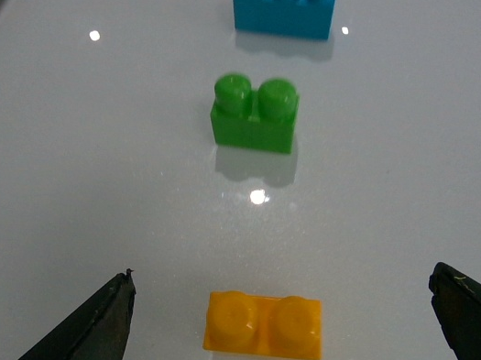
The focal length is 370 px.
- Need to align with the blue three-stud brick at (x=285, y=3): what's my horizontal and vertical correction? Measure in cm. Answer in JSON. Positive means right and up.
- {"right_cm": 3.5, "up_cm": 5.1}
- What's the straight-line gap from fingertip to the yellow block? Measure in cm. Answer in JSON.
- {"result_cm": 10.2}
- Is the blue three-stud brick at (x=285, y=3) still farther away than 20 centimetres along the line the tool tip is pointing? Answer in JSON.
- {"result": true}
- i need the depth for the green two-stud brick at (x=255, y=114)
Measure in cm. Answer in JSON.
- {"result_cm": 27.1}
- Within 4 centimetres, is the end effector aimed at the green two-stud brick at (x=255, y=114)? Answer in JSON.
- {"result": true}
